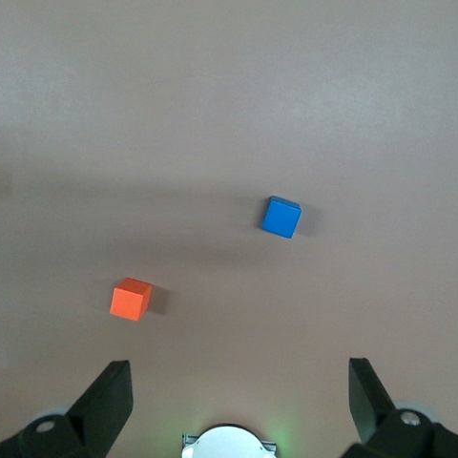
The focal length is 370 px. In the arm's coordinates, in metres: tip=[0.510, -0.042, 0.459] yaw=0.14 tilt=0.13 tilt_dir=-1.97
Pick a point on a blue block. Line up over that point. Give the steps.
Blue block: at (282, 217)
Where the gripper would land: (272, 208)
Offset right in the image ≈ 0.016 m
Offset up in the image ≈ -0.014 m
Image right, in the arm's axes = (cos(yaw), sin(yaw)) = (cos(0.14), sin(0.14)) = (0.990, 0.140)
Image up, in the arm's axes = (-sin(yaw), cos(yaw)) = (-0.140, 0.990)
Move = offset right · image right + offset up · image up = 0.016 · (0.990, 0.140) + (-0.014) · (-0.140, 0.990) = (0.018, -0.012) m
Goal = tip + move = (0.510, -0.042) + (0.018, -0.012) = (0.528, -0.054) m
Distance to move = √(0.018² + (-0.012)²) = 0.022 m
Already lined up (within 0.02 m)? 0.022 ≥ 0.02, so no
